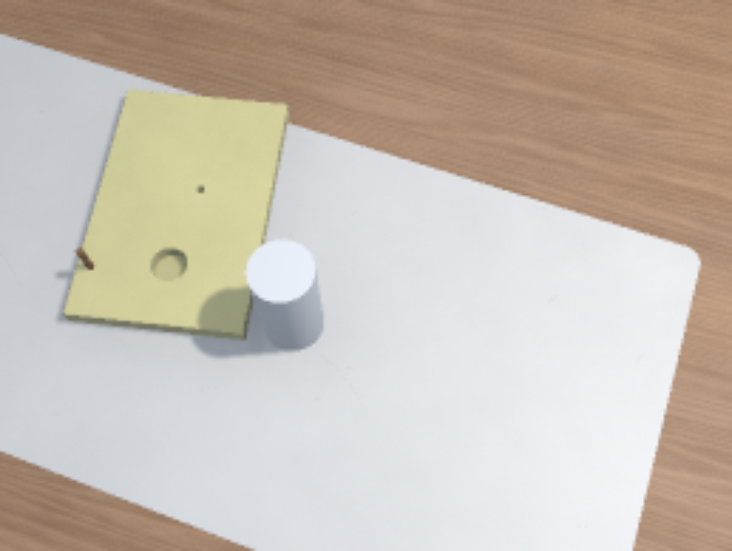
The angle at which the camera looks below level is 65°.
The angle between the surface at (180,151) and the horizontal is 0°.
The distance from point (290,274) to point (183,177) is 5 inches.
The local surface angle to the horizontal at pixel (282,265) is 0°.
